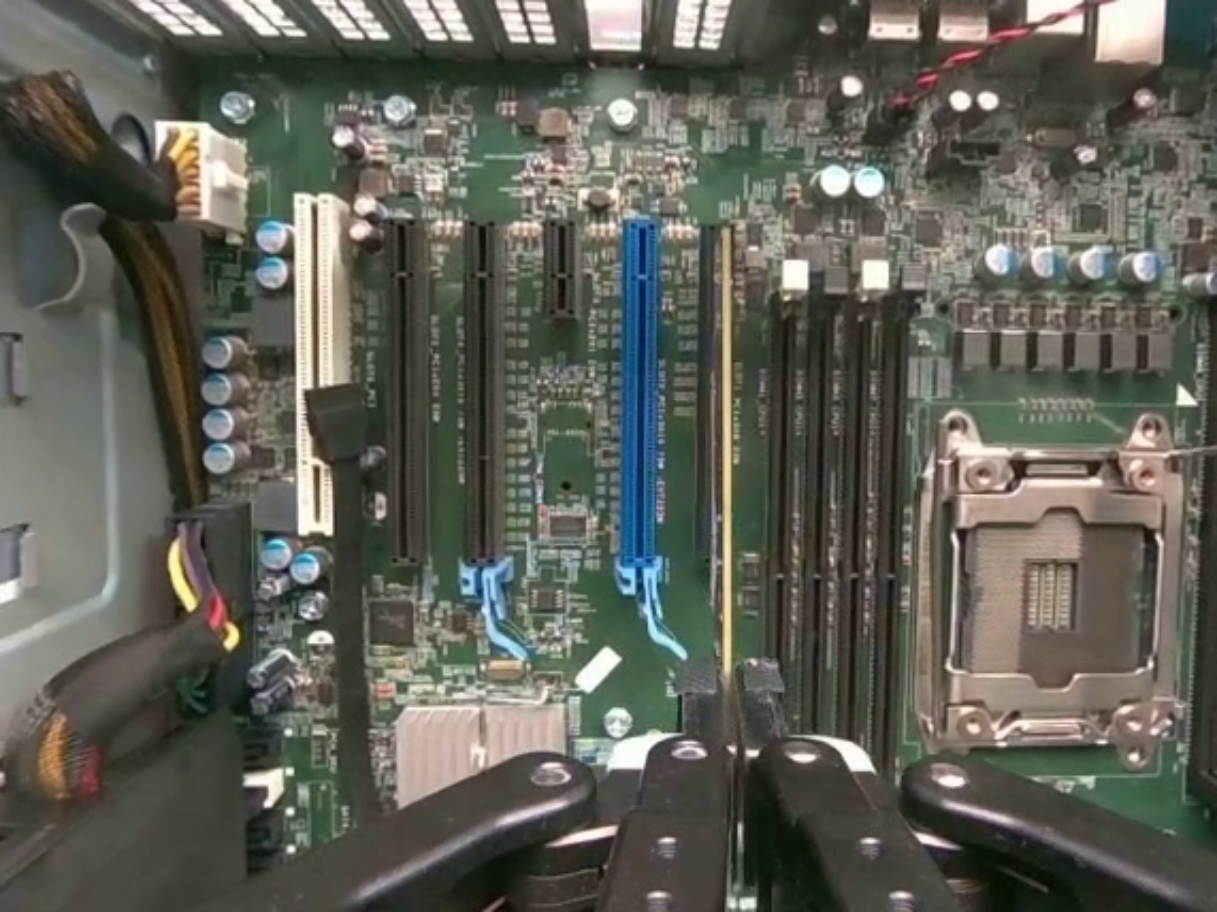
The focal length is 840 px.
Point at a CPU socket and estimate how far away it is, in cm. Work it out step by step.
Location: (1049, 548)
Edge pixels: (1043, 743), (1053, 447)
Size in the image = sqrt((1053 - 1043)^2 + (743 - 447)^2) = 296 px
True size ≈ 8.3 cm
Distance = focal length * true size / size in the image = 840 * 8.3 / 296 = 23.6 cm
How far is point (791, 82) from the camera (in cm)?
22.5
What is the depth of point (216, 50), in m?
0.214
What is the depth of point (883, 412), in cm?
22.7
